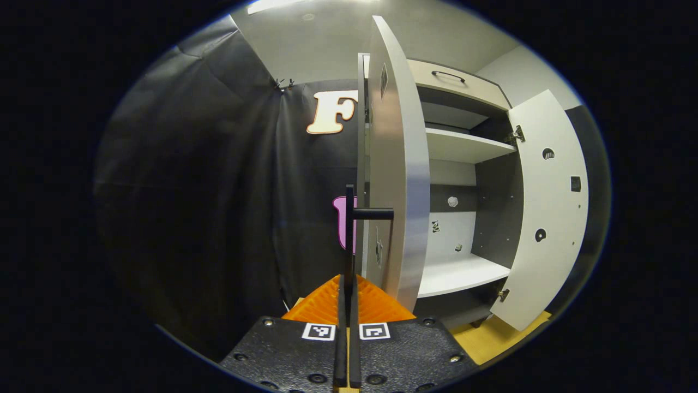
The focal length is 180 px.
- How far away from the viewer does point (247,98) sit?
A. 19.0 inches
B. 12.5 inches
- A. 19.0 inches
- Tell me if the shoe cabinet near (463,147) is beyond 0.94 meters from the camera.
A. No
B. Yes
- A. No
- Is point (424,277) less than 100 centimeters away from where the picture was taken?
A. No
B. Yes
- B. Yes
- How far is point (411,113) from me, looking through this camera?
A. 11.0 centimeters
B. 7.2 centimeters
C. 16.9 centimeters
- A. 11.0 centimeters
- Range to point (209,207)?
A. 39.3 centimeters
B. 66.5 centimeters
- A. 39.3 centimeters
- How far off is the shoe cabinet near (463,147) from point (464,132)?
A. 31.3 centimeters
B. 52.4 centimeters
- A. 31.3 centimeters
